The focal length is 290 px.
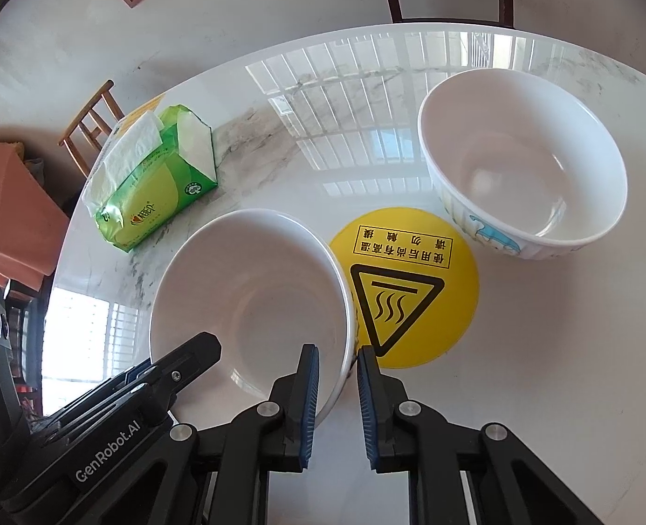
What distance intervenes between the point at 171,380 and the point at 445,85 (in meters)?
0.206

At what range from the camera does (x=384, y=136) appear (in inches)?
7.86

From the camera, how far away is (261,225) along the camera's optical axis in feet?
0.464

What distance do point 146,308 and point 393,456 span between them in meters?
0.251

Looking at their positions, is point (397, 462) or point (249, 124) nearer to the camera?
point (397, 462)

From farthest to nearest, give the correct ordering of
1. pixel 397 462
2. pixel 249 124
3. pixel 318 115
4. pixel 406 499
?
pixel 249 124 → pixel 318 115 → pixel 406 499 → pixel 397 462

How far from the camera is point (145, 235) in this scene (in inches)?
9.87

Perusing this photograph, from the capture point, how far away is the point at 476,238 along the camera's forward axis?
12.5 cm

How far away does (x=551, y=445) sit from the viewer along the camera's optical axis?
0.098 metres

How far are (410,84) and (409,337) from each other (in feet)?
0.696

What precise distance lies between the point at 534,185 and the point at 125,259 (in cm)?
38.5

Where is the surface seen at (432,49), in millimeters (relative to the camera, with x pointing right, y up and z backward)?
(109, 224, -221)

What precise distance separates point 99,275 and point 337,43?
40.8 cm

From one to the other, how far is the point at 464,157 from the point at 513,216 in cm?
5.0

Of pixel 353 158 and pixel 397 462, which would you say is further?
pixel 353 158

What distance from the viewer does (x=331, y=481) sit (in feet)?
0.445

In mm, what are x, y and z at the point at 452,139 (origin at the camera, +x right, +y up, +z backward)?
(73, 72, -142)

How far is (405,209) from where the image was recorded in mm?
176

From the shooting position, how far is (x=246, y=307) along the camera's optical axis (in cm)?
17.5

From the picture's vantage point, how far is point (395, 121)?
201mm

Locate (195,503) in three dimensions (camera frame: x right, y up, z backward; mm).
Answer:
(-34, -61, -49)

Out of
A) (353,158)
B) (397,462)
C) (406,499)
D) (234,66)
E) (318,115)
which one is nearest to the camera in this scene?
(397,462)

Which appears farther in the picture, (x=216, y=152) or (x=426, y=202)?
(x=216, y=152)
